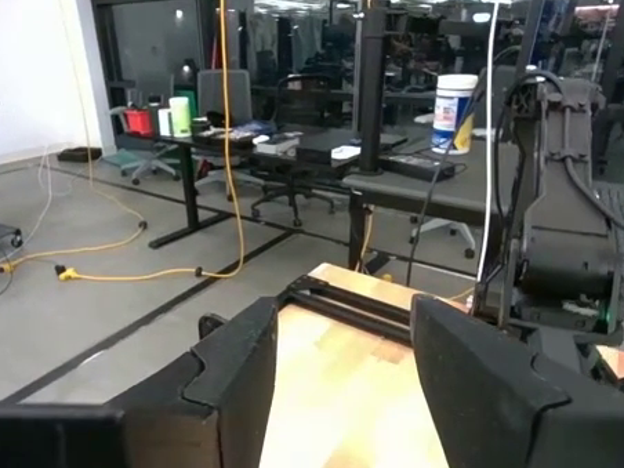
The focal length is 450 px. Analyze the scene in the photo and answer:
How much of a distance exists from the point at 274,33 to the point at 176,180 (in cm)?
179.6

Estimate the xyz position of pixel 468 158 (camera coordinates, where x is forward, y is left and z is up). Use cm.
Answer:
(124.4, -42.7, 20.7)

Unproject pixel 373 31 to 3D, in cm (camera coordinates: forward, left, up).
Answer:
(101.5, -13.7, 45.6)

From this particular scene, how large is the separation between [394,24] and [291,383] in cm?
81.1

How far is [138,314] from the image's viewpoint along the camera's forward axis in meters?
2.41

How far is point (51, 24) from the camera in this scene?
4514 mm

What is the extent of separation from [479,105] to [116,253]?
2.64 m

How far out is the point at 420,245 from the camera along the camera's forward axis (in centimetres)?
321.6

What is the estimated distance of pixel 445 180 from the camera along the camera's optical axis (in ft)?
3.60

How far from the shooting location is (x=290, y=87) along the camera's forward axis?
12.116ft

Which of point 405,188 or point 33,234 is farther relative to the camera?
point 33,234

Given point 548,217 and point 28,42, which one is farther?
point 28,42

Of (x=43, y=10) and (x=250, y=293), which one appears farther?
(x=43, y=10)

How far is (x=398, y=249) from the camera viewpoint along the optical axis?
309.3 cm

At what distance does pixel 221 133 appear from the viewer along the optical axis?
255.8 cm

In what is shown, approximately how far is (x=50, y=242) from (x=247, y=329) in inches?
146.52

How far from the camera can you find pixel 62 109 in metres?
4.84

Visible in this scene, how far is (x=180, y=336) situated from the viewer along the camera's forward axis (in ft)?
7.30

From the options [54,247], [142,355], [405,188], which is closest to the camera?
[405,188]

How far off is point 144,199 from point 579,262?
421.1 centimetres

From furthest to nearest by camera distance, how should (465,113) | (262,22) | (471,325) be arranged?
(262,22) > (465,113) > (471,325)

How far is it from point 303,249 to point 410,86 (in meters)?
1.45

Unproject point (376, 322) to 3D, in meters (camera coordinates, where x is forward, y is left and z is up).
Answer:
(0.793, -0.112, -0.156)
